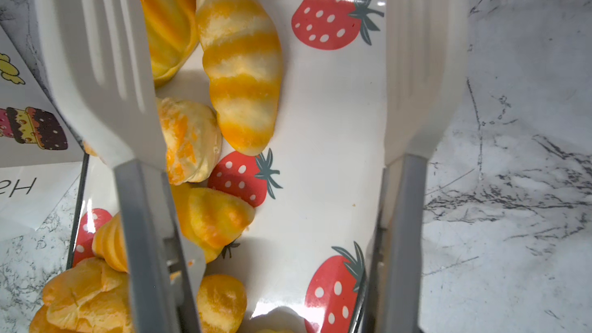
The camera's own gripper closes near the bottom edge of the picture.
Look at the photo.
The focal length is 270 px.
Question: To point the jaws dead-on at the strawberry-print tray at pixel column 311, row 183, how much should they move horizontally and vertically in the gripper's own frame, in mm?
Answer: right by 11, down by 23

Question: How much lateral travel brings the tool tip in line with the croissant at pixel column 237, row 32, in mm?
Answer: left by 41

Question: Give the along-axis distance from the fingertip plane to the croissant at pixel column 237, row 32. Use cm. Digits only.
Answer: 14

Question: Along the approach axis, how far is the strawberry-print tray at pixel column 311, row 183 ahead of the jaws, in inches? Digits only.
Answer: 5

